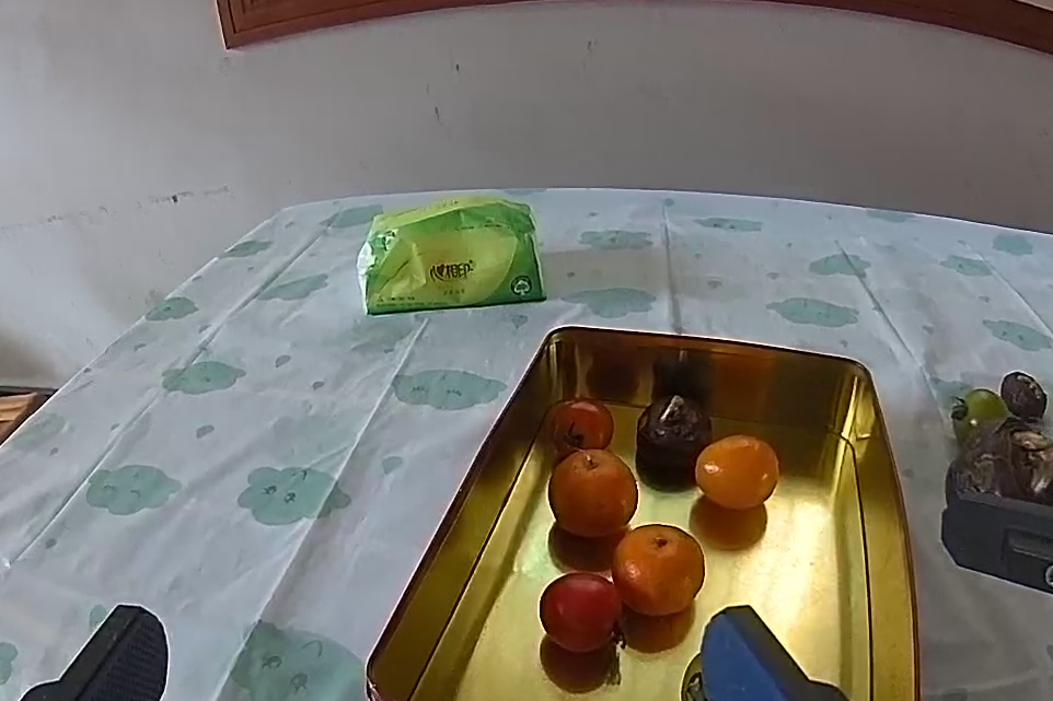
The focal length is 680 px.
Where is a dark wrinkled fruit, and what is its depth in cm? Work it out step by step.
Position in the image: (671, 427)
Edges: (651, 482), (689, 400)
Apparent span = √((689 − 651)² + (482 − 400)²) = 90 px
Actual span ≈ 4.6 cm
Distance from the camera = focal length × actual span ÷ apparent span = 680 × 4.6 ÷ 90 = 34.8 cm
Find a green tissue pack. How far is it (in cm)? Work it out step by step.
Position in the image: (447, 254)
Edges: (359, 261), (535, 246)
Apparent span = √((535 − 359)² + (261 − 246)²) = 177 px
Actual span ≈ 13.3 cm
Distance from the camera = focal length × actual span ÷ apparent span = 680 × 13.3 ÷ 177 = 51.1 cm
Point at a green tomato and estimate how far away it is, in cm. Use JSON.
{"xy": [982, 407], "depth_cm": 28.3}
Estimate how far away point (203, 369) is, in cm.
48.5
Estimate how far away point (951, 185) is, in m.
0.711
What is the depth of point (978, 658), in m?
0.199
